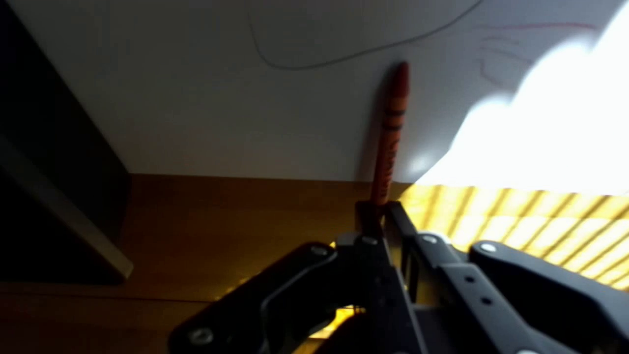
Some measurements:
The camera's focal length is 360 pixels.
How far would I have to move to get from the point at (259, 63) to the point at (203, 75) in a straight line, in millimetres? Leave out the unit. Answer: 21
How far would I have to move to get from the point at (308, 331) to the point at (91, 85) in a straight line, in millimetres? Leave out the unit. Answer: 115
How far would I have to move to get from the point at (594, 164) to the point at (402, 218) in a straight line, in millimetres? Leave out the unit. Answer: 83
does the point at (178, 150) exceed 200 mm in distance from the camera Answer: no
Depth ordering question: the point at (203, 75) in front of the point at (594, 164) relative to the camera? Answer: yes
